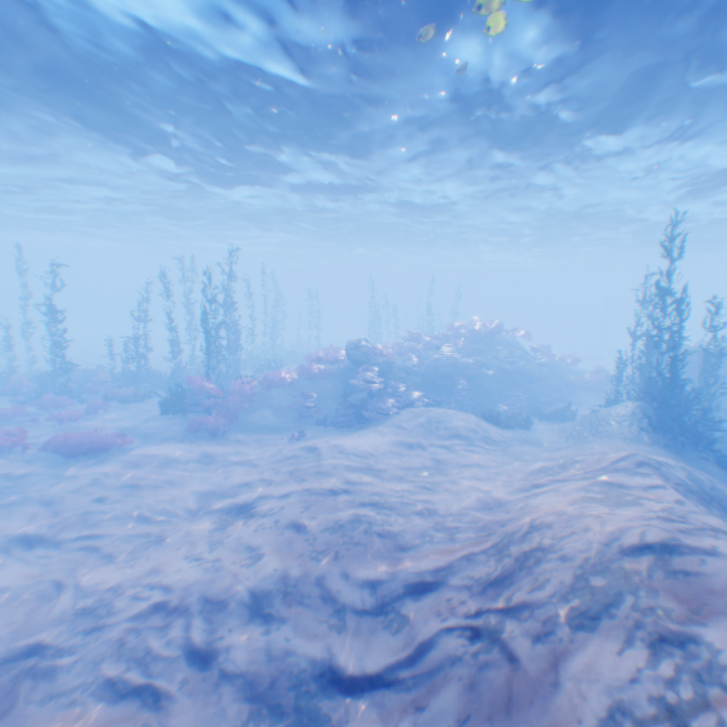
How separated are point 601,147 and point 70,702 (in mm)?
23006

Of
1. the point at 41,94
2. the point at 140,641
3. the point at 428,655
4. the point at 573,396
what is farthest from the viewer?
the point at 573,396

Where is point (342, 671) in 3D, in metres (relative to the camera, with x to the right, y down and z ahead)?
(-0.27, 4.00, 5.36)

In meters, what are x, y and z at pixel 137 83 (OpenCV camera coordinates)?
(-7.56, -9.38, 13.15)

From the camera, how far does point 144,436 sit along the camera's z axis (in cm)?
1624

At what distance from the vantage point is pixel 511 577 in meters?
5.36

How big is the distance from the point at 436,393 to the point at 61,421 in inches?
694

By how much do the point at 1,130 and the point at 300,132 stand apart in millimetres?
13392

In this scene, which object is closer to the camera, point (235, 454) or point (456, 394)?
point (235, 454)

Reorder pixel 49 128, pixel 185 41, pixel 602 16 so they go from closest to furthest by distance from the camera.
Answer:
1. pixel 602 16
2. pixel 185 41
3. pixel 49 128

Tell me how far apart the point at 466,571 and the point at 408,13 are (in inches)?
479

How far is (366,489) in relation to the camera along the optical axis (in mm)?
9813

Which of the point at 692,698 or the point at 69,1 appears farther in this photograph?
the point at 69,1

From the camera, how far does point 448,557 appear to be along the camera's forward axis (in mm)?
6869

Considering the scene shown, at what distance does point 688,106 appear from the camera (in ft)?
44.1

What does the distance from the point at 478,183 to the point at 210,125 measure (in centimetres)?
1462

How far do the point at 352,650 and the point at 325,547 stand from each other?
194 centimetres

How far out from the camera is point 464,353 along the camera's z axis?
25060 mm

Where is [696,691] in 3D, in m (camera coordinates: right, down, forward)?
(2.60, 2.55, 3.18)

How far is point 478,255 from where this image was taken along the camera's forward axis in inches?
2266

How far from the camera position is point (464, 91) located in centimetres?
1298

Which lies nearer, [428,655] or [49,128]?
[428,655]

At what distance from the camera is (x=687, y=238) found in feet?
126
